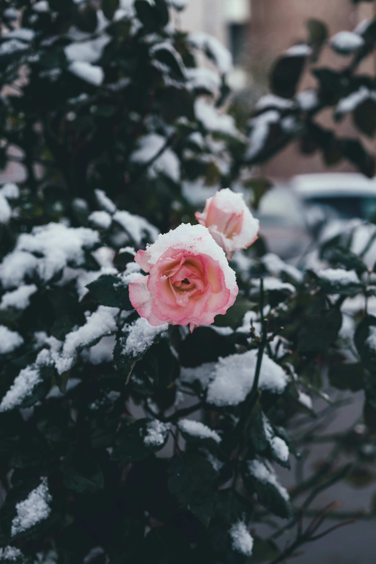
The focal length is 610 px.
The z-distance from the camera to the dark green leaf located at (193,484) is 0.47 metres.
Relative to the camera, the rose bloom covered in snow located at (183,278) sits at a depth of 0.40 metres.
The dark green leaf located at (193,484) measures 0.04 metres across.
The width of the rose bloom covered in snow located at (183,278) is 0.07 metres.
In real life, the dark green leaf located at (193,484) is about 0.06 metres long.
